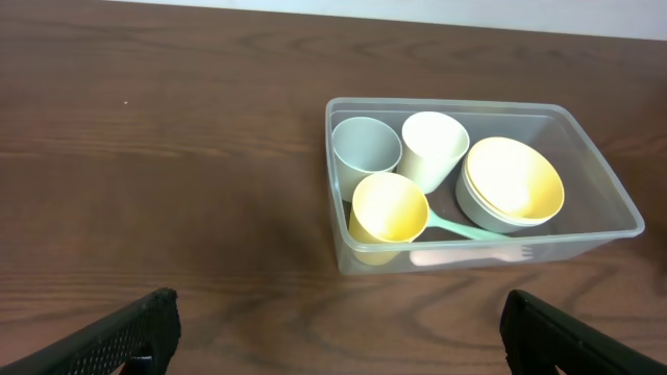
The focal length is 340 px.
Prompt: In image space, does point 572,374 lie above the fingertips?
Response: No.

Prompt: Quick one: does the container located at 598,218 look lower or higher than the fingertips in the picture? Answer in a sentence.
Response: The container located at 598,218 is higher in the picture.

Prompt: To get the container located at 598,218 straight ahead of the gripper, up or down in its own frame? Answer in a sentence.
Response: To aim directly at the container located at 598,218, the end effector must shift, in its own frame, down.

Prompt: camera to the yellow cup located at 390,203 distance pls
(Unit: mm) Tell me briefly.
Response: Around 348 millimetres.

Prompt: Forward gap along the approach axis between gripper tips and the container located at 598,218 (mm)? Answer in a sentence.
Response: It's 251 millimetres.

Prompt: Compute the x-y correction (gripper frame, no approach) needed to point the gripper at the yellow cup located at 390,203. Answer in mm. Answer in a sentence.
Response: Move the gripper 55 millimetres right and 95 millimetres down.

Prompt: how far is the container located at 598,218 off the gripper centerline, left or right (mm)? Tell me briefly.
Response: 293 millimetres right, more or less.

